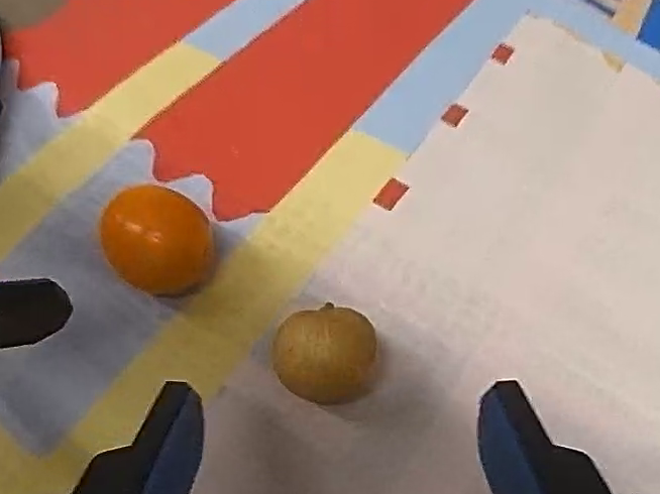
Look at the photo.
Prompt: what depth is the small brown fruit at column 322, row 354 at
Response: 15.4 cm

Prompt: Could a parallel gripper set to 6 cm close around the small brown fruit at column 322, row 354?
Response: yes

